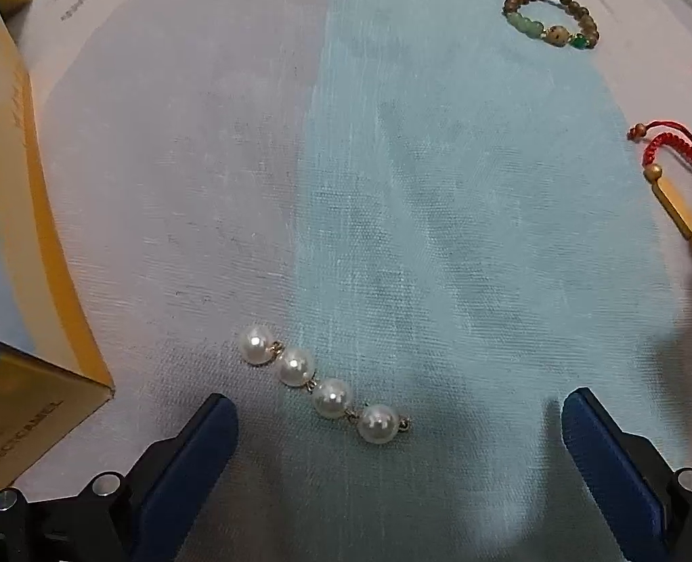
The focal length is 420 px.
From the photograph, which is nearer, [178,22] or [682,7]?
[178,22]

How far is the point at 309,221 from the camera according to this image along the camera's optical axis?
0.455ft

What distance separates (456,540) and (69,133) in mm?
226

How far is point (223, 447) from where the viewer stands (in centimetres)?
10.4

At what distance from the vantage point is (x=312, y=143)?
15.1 centimetres

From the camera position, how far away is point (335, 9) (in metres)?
0.189

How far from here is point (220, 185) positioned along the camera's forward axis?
14.4 centimetres

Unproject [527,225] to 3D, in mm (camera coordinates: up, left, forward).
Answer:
(20, -65, 138)

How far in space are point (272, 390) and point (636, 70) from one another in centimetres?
25.1

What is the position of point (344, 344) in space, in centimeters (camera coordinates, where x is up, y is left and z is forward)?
(-1.9, 0.1, 12.4)

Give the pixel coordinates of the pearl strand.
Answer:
(326, 392)

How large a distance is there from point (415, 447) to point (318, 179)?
0.095 meters

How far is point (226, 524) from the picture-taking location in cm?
10.4

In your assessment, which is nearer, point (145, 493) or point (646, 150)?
point (145, 493)

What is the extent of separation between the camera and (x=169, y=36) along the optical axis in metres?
0.183

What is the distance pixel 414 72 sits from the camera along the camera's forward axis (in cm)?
16.7

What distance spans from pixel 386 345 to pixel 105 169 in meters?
0.133

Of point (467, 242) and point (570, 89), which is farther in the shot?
point (570, 89)
